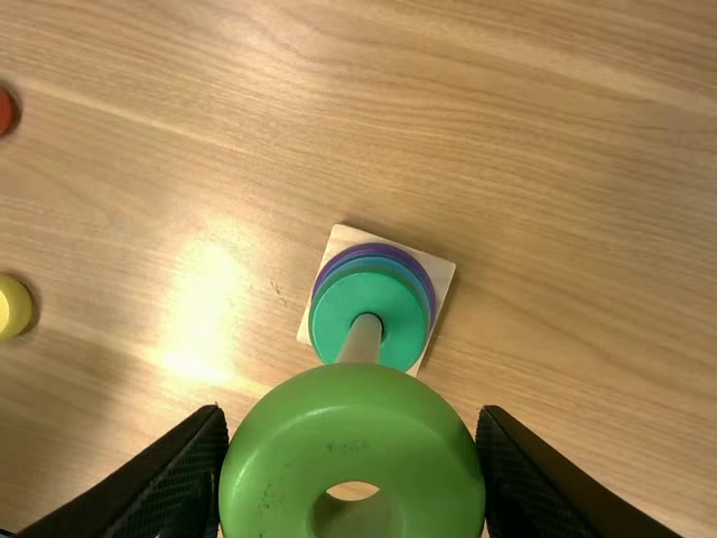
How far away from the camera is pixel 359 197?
30.0 cm

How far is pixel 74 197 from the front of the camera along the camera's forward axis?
315 millimetres

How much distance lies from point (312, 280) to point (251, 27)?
0.584 ft

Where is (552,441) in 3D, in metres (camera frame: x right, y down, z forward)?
(0.143, 0.121, 0.307)

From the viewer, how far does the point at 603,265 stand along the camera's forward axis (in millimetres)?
292

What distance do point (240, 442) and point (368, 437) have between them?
24 millimetres

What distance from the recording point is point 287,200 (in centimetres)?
30.4

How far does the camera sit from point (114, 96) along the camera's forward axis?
306mm

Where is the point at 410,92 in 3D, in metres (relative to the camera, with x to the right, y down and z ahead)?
(0.040, -0.119, 0.290)

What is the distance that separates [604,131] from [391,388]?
0.919 ft

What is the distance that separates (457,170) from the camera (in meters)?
0.293

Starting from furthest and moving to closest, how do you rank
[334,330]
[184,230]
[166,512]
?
[184,230] > [334,330] > [166,512]

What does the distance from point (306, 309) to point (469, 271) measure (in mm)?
115

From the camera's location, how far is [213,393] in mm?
322

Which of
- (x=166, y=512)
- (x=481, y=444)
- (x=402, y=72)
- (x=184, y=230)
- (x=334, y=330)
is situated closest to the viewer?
(x=166, y=512)

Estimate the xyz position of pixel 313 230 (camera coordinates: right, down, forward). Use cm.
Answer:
(-2.7, -2.8, 30.4)

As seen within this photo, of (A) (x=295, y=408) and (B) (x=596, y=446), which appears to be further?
(B) (x=596, y=446)

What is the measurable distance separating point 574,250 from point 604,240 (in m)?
0.021

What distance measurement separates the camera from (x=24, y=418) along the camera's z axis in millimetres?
336

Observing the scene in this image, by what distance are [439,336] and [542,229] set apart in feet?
0.332

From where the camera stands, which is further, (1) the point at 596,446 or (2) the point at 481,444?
(1) the point at 596,446

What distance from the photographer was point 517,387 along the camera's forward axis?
0.305 m

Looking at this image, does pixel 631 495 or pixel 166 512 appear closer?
pixel 166 512
